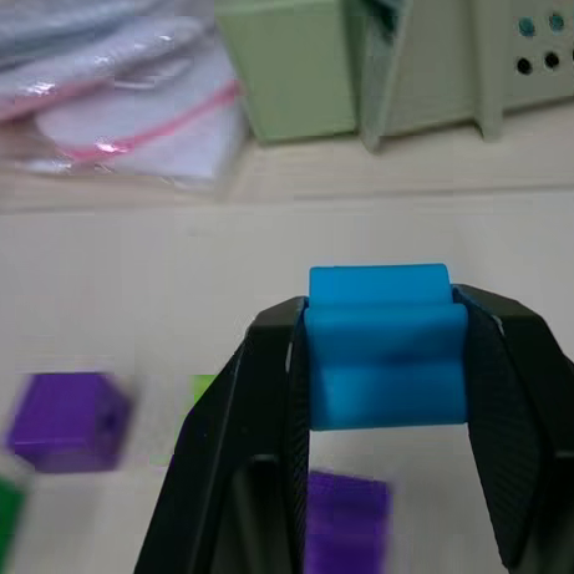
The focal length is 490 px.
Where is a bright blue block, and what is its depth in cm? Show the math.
Pixel: (381, 344)
Opposite edges: (385, 266), (389, 425)
Span in pixels = √((389 - 385)² + (425 - 266)²) = 159 px
Actual span ≈ 3.0 cm
Depth = focal length × actual span / span in pixels = 490 × 3.0 / 159 = 9.2 cm
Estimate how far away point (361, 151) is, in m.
0.308
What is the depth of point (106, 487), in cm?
18.4
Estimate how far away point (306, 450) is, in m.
0.076
